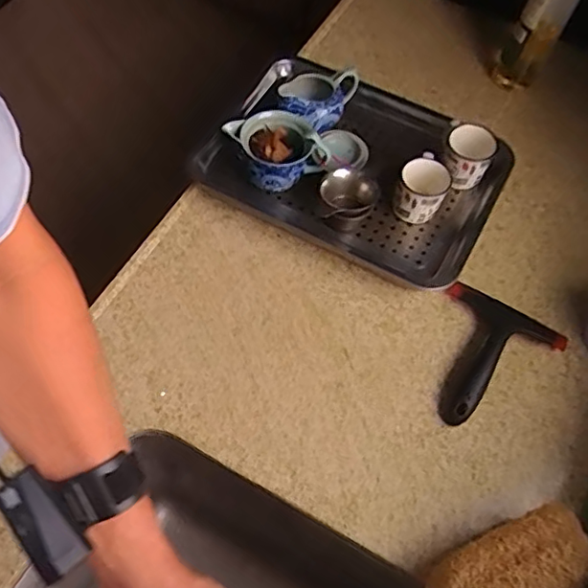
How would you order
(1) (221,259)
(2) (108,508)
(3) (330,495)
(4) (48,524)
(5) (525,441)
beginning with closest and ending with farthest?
(4) (48,524) < (2) (108,508) < (3) (330,495) < (5) (525,441) < (1) (221,259)

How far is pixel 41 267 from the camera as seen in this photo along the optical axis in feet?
1.15

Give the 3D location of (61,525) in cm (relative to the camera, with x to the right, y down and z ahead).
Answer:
(-14.4, 14.3, 32.9)

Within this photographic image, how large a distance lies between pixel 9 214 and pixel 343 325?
424 mm

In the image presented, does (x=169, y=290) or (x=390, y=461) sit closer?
(x=390, y=461)

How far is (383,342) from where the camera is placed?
0.67 m

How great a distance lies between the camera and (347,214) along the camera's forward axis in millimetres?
684

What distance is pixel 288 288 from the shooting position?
0.69 m

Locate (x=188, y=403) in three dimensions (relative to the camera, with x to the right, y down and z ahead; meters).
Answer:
(-0.114, 0.118, 0.596)

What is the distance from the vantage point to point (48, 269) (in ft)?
1.16

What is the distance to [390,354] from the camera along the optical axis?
0.66m

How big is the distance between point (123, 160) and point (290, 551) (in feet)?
6.40

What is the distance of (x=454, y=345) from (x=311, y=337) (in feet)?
0.53

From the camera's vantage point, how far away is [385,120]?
2.654 feet

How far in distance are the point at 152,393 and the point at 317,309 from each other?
214 millimetres

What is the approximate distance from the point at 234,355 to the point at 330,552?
235mm

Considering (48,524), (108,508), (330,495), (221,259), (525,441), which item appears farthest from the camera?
(221,259)

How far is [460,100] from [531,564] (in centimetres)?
62.9

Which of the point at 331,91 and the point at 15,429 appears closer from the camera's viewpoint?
the point at 15,429

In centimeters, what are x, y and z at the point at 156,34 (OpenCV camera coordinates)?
(-51.6, -94.6, 218.7)

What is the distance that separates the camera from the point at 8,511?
0.33 meters

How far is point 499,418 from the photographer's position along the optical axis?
629 millimetres

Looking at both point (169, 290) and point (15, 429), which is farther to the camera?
point (169, 290)
